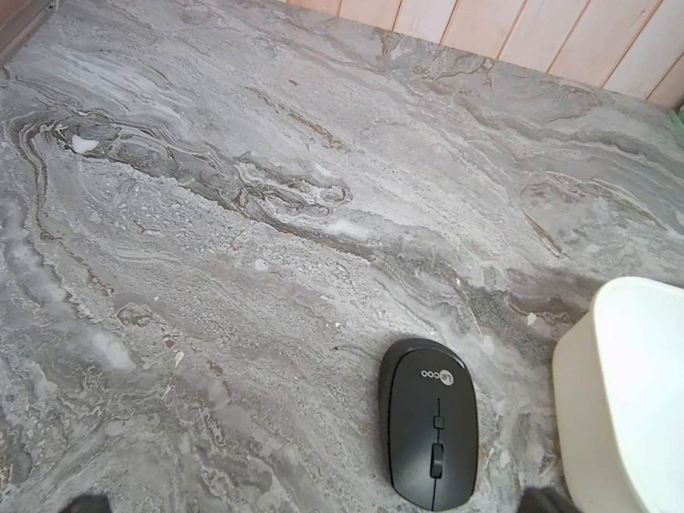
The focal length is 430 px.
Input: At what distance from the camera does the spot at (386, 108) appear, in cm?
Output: Approximately 45.4 centimeters.
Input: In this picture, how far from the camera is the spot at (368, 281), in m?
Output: It's roughly 0.328 meters from the lens.
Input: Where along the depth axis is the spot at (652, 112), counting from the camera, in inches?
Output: 22.3 inches.
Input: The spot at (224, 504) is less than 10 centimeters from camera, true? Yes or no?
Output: no
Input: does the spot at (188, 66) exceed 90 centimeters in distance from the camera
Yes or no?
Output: no
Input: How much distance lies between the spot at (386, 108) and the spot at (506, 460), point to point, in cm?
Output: My estimate is 32.3 centimeters.
